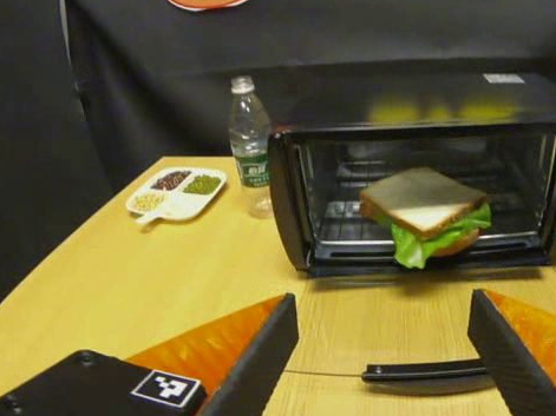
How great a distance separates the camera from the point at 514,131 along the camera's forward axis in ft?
0.885

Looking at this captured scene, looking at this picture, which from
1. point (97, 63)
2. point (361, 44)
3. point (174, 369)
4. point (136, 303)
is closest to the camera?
point (174, 369)

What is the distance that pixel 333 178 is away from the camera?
0.485 m

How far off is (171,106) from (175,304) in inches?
20.85

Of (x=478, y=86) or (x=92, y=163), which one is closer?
(x=478, y=86)

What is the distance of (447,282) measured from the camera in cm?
37.5

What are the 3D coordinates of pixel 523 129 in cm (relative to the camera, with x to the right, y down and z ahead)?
(20.9, -7.2, 26.6)

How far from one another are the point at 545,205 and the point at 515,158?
11.0 cm

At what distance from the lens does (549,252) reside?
325 mm

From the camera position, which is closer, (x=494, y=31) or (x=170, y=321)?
(x=170, y=321)

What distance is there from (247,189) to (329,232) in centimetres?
16.3

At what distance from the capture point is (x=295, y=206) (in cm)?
37.2

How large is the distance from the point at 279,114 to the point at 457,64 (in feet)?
1.230

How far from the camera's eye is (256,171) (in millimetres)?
515

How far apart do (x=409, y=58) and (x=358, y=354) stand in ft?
1.934

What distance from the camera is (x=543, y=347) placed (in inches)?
3.48

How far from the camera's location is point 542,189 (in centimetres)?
31.2

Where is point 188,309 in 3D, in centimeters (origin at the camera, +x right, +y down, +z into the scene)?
(-10.8, 13.3, 41.5)

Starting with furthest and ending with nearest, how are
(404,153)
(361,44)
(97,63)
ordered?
(97,63), (361,44), (404,153)

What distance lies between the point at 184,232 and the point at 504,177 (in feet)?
1.490

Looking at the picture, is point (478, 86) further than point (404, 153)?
No

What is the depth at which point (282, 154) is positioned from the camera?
0.334 metres

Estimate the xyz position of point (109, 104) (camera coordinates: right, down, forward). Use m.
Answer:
(-0.421, -0.249, 0.814)
